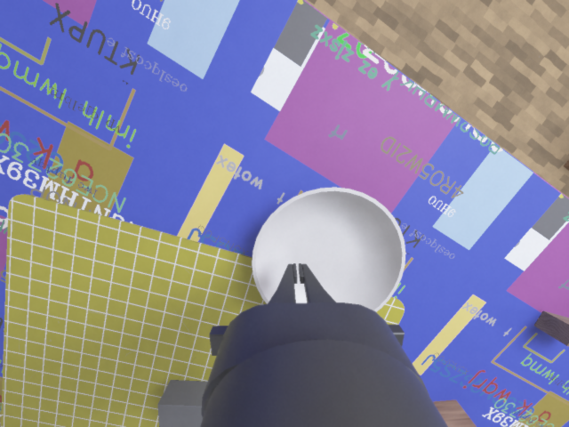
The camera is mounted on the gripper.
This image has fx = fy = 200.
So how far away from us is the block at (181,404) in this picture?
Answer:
approximately 213 millimeters
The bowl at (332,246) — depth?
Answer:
approximately 201 millimeters
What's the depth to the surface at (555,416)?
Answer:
approximately 266 millimeters
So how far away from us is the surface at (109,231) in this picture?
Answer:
approximately 197 millimeters
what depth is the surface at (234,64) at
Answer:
approximately 171 millimeters
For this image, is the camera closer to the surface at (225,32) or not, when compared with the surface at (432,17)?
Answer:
yep
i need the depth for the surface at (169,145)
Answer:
approximately 183 millimeters
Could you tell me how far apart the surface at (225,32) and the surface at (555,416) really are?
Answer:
approximately 584 millimeters
